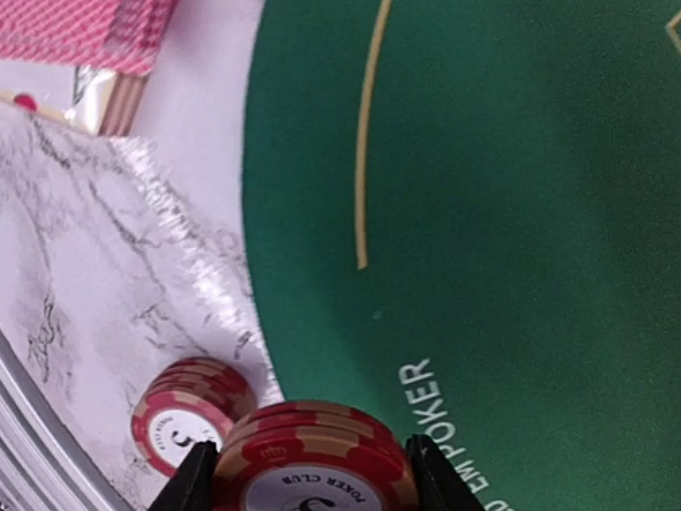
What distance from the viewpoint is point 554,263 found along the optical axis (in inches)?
5.86

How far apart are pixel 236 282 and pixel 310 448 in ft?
0.29

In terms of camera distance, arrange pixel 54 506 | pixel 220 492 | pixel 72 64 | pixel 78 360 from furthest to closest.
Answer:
pixel 54 506
pixel 78 360
pixel 72 64
pixel 220 492

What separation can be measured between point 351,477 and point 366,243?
3.32 inches

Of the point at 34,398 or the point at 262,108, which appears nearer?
the point at 262,108

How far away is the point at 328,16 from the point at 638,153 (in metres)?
0.12

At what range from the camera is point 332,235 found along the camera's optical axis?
148 mm

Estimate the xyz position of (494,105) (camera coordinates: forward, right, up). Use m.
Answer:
(0.137, 0.049, 0.047)

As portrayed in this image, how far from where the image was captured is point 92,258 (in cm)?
15.3

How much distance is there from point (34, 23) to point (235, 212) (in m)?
0.09

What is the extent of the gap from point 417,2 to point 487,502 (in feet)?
0.63

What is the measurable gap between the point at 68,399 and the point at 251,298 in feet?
0.32

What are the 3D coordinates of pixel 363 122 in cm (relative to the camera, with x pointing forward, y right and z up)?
(13.9, 0.7, 4.1)

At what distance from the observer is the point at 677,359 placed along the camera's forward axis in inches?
6.22

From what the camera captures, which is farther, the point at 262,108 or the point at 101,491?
the point at 101,491

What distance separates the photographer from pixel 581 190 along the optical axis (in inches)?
5.63

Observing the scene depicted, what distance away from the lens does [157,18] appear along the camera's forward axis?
11.1 cm

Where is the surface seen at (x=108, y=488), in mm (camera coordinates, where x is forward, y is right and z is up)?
(181, -106, -111)

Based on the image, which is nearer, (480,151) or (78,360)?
(480,151)

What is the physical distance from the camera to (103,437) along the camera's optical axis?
6.77 inches

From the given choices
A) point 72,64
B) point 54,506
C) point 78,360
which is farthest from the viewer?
point 54,506

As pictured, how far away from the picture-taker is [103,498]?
0.599ft

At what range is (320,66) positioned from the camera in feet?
0.45
